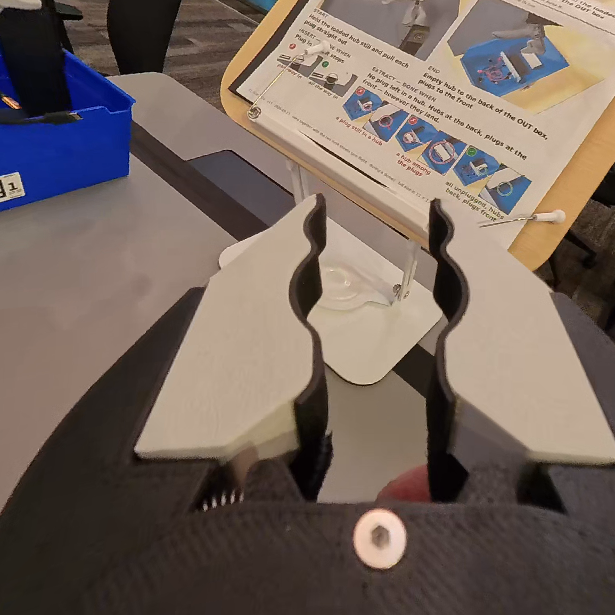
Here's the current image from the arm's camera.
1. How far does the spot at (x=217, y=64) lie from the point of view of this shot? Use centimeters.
272.8 cm
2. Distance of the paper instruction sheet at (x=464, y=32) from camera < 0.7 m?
Yep
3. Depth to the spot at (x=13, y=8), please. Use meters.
0.418 m
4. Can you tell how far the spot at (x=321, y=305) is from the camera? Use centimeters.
46.2 cm
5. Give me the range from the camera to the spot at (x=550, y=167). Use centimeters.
28.1 cm
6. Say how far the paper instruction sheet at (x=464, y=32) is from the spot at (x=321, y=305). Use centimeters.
29.2 cm
